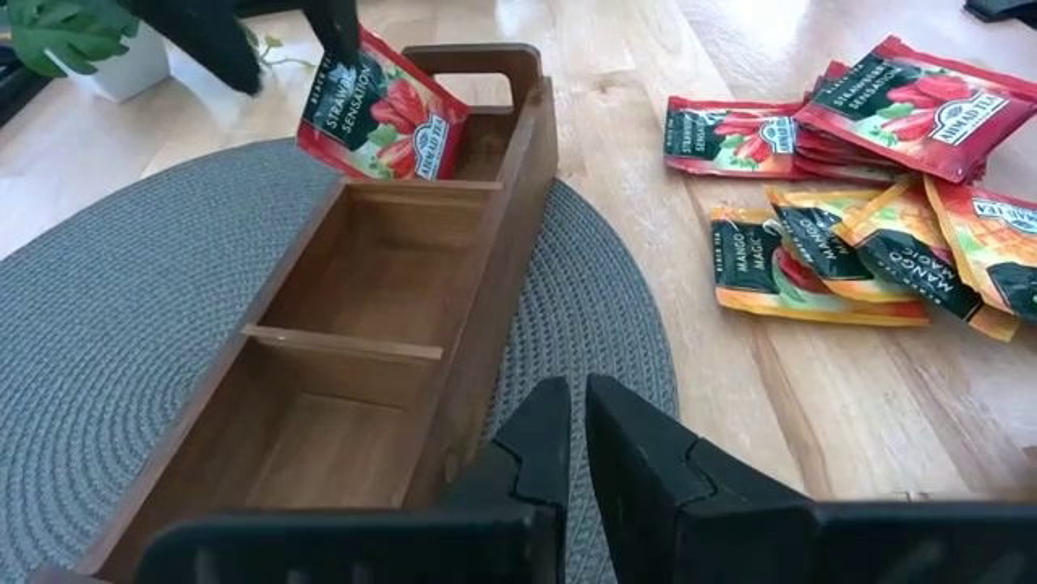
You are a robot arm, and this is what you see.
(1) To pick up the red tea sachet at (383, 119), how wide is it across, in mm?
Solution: It's about 71 millimeters across.
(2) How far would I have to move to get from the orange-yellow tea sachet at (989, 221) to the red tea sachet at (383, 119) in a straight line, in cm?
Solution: Approximately 24.7 centimeters.
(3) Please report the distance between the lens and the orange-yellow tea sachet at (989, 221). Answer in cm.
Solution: That's 20.0 centimeters.
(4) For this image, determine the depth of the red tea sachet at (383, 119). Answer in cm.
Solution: It's 22.9 centimeters away.
